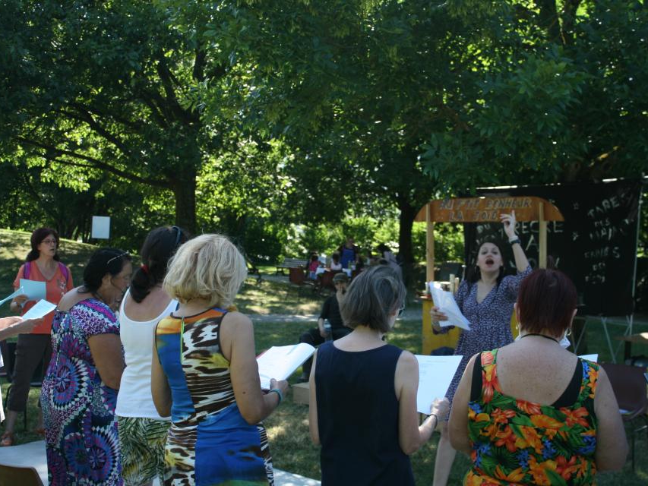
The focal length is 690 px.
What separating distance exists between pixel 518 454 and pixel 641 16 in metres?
6.08

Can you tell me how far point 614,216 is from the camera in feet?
28.1

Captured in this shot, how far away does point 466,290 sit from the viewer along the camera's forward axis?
5.07m

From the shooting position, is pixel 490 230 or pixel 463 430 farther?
pixel 490 230

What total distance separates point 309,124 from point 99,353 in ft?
15.1

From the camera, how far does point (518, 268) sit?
15.9 feet

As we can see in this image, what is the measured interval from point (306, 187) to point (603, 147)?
45.1 feet

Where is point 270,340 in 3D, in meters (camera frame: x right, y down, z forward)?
(-0.93, 1.68, 11.94)

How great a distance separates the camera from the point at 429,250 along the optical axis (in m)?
8.12

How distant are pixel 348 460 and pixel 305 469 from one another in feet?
10.3

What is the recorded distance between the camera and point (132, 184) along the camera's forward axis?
2003 cm

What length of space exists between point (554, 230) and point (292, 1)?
4.97 meters

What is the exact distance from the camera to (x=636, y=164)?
293 inches

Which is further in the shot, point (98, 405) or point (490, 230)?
point (490, 230)

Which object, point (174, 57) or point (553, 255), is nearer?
point (553, 255)

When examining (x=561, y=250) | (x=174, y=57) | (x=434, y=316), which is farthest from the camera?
(x=174, y=57)

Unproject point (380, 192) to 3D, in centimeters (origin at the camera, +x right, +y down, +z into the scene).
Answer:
(184, -163, 2226)

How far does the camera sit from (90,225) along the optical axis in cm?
3780

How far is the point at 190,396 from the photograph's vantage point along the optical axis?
102 inches

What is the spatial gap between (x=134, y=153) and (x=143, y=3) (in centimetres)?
311

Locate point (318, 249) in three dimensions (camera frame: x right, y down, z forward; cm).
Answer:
(-29, 35, 3744)

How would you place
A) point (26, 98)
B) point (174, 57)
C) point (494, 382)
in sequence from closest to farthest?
1. point (494, 382)
2. point (26, 98)
3. point (174, 57)

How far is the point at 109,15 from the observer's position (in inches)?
538
